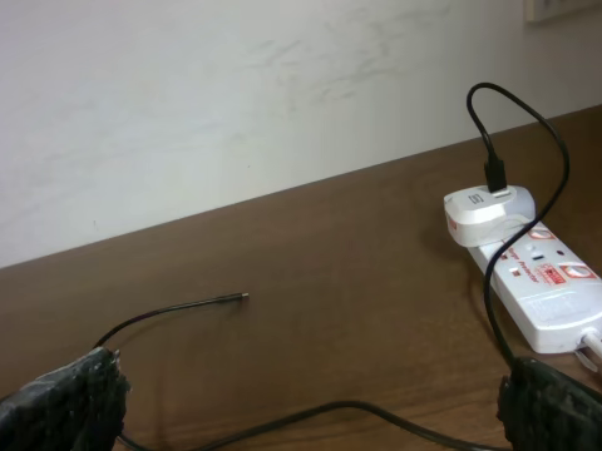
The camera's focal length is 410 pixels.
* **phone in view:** No.
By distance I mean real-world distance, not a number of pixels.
* **distance the point at (x=3, y=34) to the point at (x=351, y=129):** 466 mm.
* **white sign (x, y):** White sign not visible.
* **can see the socket:** Yes.
